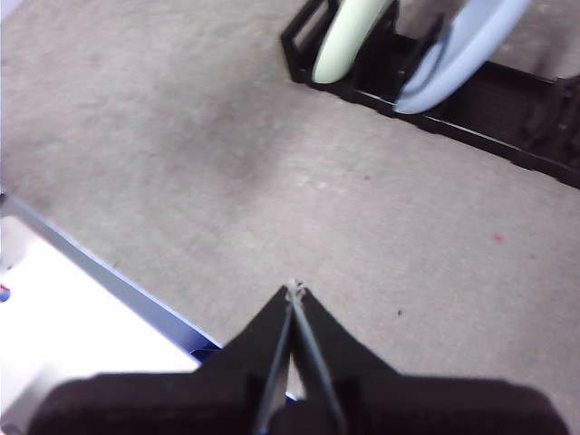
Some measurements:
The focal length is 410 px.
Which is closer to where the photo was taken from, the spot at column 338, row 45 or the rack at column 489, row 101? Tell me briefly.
Pretty sure it's the spot at column 338, row 45.

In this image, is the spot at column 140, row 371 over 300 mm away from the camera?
yes

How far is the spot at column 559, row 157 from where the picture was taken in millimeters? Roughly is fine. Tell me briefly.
Somewhere near 450 mm.

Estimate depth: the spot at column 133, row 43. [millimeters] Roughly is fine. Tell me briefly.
673 mm or so.

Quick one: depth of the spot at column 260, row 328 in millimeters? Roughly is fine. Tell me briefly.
98 mm from the camera.

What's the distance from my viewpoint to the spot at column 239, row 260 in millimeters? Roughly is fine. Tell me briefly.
Depth: 485 mm.

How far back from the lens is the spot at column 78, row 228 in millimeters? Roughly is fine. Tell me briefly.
Roughly 545 mm.

